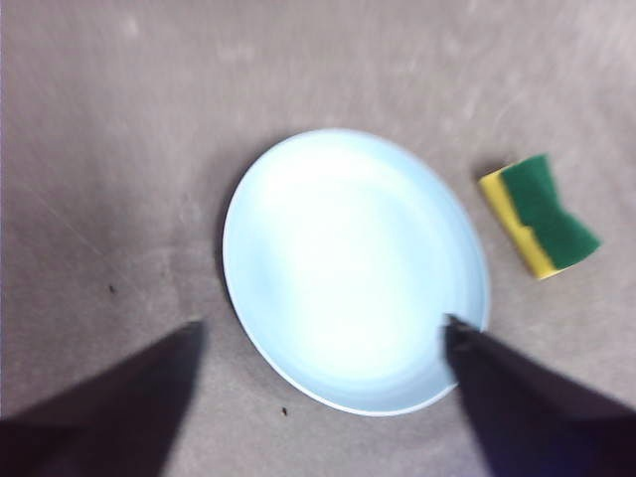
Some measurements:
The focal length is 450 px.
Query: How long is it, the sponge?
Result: 4.0 in
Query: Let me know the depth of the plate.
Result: 12.9 in
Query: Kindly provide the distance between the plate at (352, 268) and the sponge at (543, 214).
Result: 7.6 in
